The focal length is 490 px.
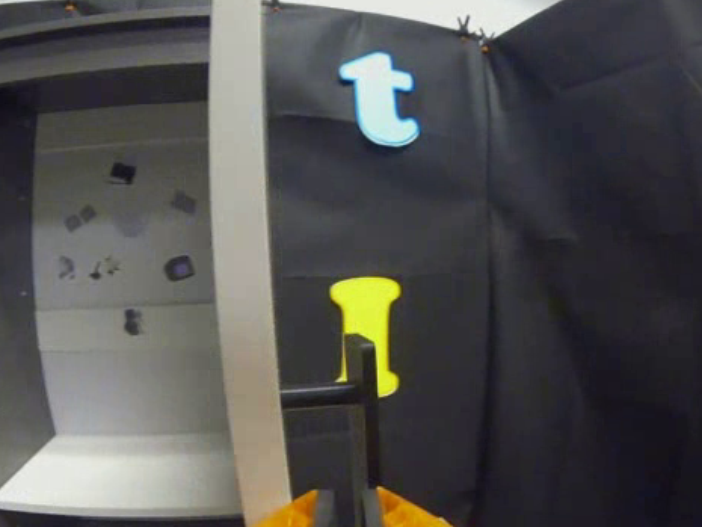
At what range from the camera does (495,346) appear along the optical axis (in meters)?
1.297

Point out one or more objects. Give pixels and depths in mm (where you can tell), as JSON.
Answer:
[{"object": "light shelf board", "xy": [121, 471], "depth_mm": 563}, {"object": "cabinet door", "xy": [245, 171]}]

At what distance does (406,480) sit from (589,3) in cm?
147.1

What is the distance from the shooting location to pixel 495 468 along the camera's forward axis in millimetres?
1260

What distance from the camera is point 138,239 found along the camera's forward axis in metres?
0.744

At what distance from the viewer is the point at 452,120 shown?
128.1cm

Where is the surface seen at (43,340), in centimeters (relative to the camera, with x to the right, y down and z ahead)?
(-49.7, 13.8, 68.1)

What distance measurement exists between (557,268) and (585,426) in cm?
42.7

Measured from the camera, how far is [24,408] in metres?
0.581

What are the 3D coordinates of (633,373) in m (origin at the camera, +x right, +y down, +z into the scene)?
(0.570, 0.249, 0.861)

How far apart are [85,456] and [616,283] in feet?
3.380

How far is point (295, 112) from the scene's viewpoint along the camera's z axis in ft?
3.724

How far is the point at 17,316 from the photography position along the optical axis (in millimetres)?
611

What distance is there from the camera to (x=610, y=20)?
0.849 metres

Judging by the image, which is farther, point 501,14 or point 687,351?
point 501,14

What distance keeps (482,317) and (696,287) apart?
24.98 inches

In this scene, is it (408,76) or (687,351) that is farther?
(408,76)
